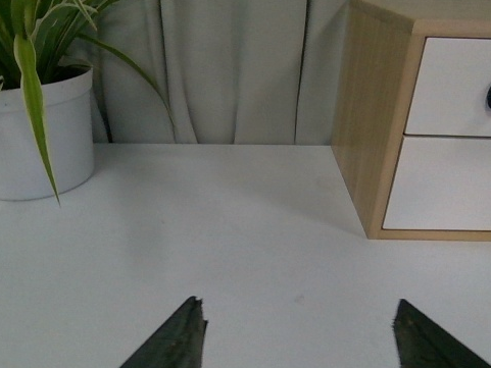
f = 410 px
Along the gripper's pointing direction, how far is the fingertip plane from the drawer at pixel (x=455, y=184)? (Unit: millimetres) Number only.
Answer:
285
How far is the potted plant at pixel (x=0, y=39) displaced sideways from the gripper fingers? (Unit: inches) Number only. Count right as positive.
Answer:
-10.0
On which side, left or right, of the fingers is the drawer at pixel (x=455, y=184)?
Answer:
right
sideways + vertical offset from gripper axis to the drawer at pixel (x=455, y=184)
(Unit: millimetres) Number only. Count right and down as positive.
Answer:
184, 85
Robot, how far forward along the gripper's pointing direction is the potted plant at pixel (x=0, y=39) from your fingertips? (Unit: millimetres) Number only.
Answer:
351
